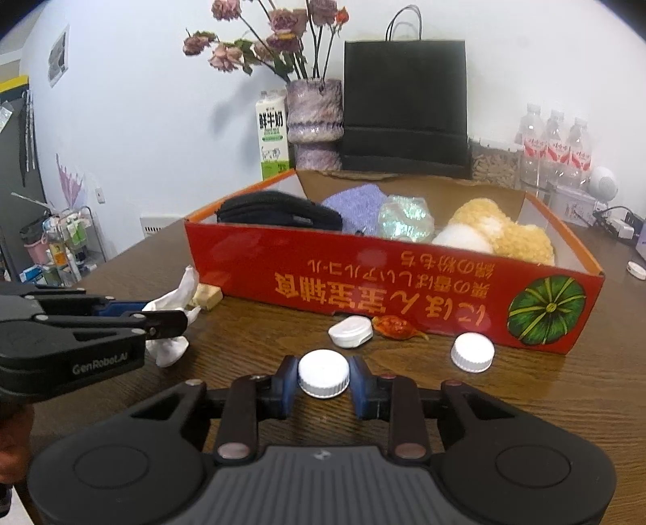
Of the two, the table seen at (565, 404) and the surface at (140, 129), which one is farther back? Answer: The surface at (140, 129).
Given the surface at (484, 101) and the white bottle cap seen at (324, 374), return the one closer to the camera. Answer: The white bottle cap seen at (324, 374).
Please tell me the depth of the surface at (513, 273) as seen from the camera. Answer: About 15.9 cm.
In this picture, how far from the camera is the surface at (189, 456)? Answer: About 5.0 cm.
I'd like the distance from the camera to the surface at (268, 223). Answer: About 24.6 cm.
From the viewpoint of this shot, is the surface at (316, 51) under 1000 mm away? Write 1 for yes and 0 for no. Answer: 1
